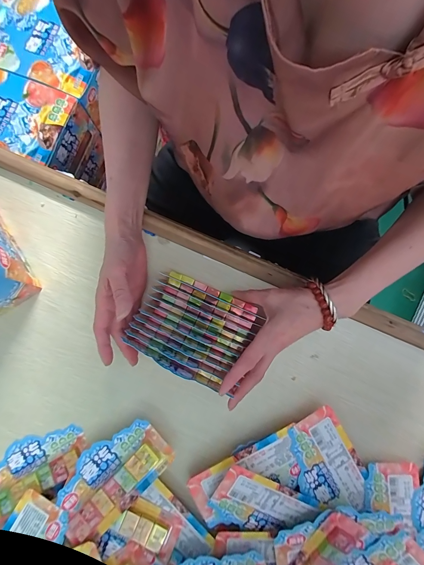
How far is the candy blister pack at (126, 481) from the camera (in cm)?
32.3
